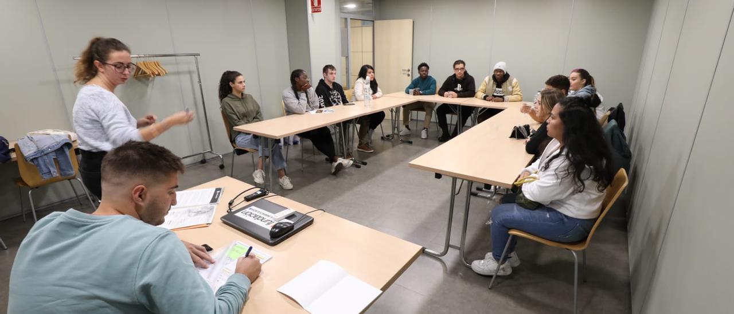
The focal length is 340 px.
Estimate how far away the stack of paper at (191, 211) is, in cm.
161.9
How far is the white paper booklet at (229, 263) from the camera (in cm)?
121.8
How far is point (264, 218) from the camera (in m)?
1.507
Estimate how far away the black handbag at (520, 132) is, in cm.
296.3
